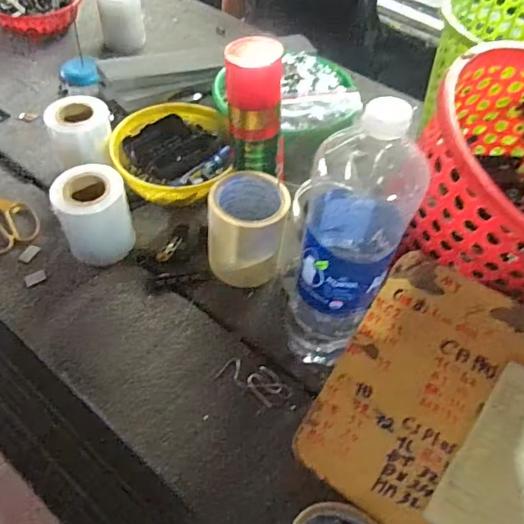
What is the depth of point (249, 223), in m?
0.553
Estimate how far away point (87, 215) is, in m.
0.575
